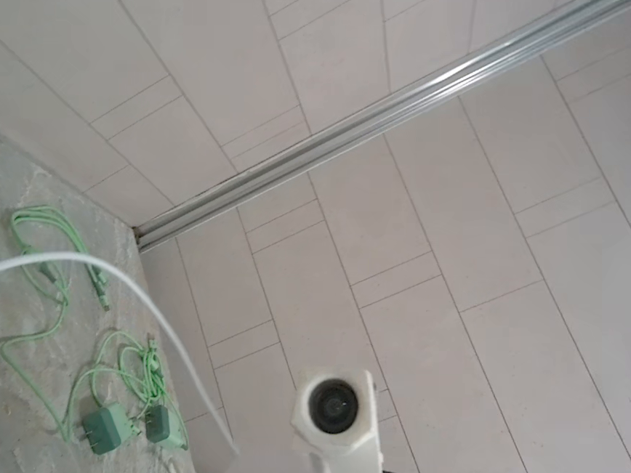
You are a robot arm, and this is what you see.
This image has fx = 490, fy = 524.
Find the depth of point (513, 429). 67.3 cm
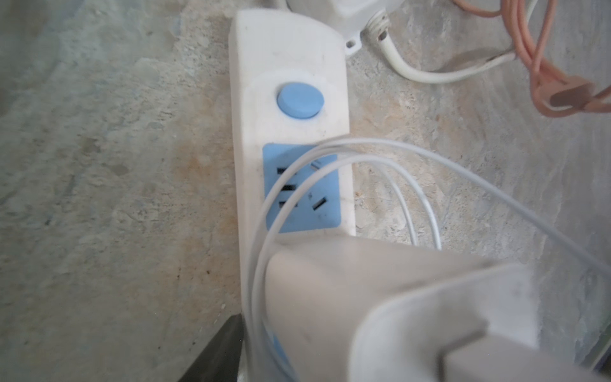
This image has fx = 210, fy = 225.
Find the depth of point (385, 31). 12.4 cm
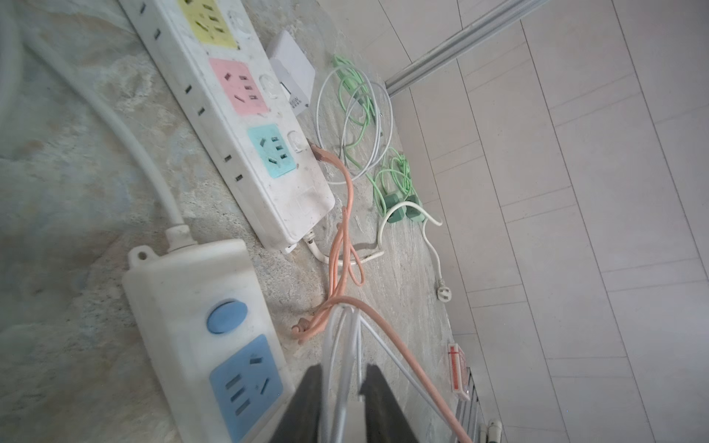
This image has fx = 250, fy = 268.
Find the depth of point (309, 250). 23.4 cm
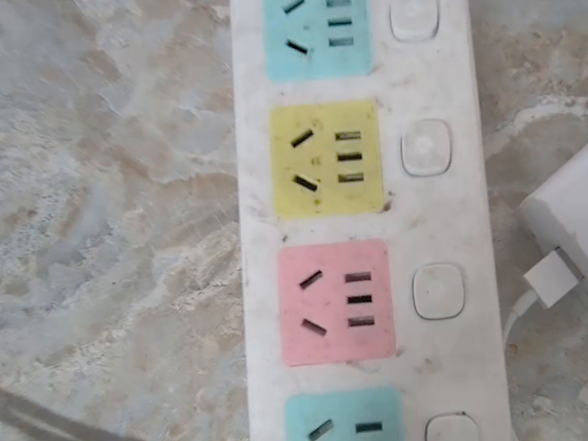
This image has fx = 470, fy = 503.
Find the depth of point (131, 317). 18.7 cm
